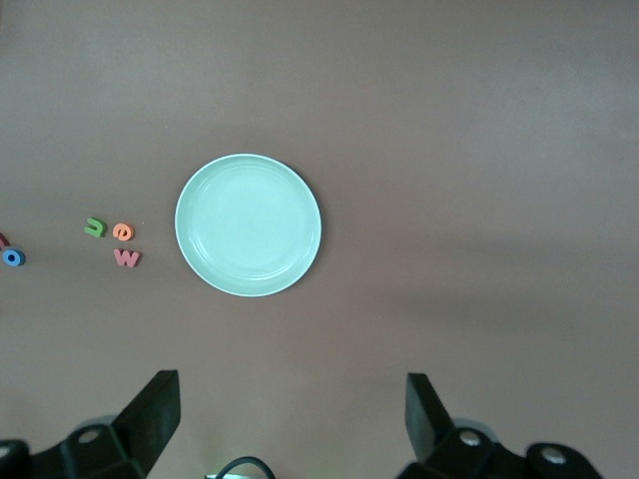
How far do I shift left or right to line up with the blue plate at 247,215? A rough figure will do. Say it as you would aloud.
Nine centimetres to the left
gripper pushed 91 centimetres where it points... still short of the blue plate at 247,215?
No
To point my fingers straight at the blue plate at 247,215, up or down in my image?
Up
